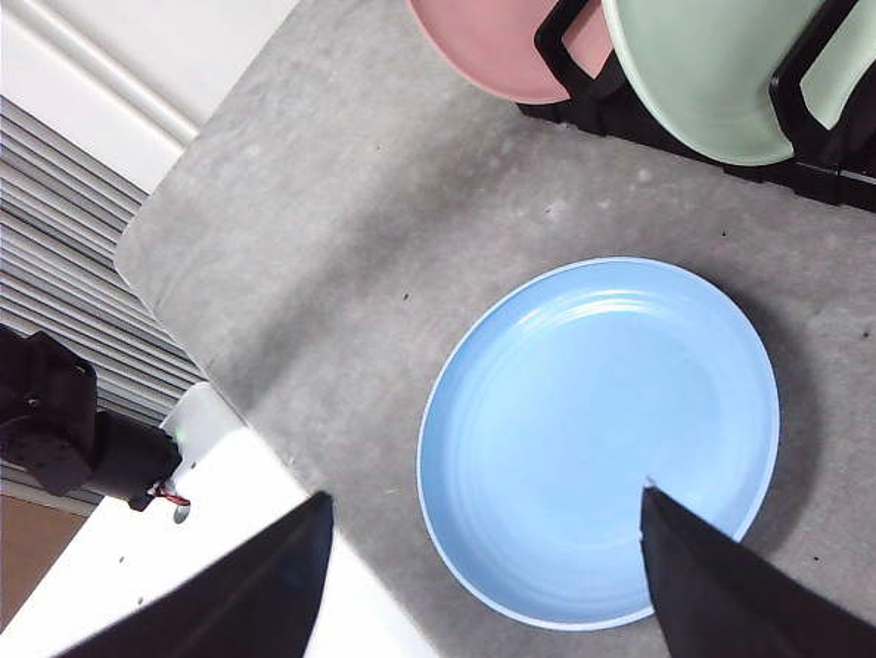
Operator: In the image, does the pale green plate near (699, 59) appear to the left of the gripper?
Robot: No
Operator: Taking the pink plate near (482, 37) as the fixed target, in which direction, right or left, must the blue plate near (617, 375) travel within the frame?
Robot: Left
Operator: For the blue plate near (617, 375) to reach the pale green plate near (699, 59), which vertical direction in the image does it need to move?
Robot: Up
